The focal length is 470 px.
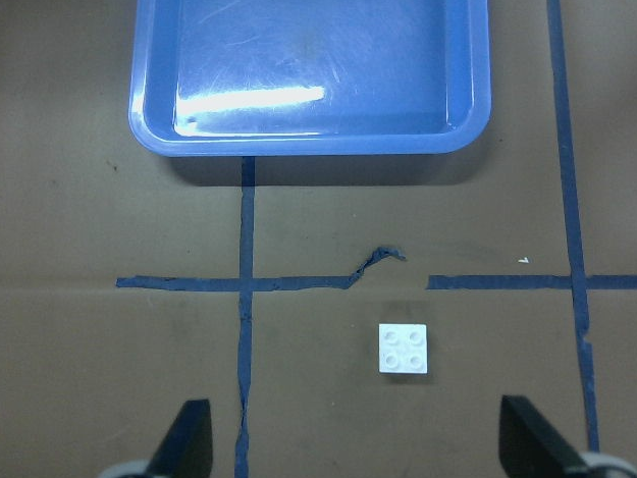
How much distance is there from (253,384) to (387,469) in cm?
10.9

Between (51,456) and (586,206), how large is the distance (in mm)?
430

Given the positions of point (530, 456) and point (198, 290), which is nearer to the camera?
point (530, 456)

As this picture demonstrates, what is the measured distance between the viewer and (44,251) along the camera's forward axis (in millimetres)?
374

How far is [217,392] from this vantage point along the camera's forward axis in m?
0.34

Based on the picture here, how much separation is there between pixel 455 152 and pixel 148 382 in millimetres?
284

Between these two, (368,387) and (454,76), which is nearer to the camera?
(368,387)

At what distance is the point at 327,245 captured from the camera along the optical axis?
0.35 metres

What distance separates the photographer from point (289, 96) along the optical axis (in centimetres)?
37.3

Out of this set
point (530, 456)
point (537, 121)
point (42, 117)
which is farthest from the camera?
point (42, 117)

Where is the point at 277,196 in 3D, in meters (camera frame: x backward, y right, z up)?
(-0.362, -0.031, 0.033)

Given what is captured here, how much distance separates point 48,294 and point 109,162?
11.3 cm

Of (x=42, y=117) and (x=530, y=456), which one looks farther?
(x=42, y=117)

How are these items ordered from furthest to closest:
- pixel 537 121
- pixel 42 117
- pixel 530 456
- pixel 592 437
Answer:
pixel 42 117 → pixel 537 121 → pixel 592 437 → pixel 530 456

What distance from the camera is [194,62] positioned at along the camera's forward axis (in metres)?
0.39

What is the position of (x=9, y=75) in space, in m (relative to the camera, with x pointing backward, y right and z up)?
(-0.403, -0.264, 0.140)

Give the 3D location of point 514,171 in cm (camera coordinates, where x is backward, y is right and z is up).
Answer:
(-34.7, 14.3, 4.9)

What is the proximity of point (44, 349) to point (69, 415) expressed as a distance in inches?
2.13

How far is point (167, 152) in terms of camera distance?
341 millimetres

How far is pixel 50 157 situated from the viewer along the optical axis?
1.268ft

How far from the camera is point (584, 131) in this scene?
1.137 feet

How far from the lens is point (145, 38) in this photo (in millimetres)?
358

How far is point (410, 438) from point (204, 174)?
0.806ft
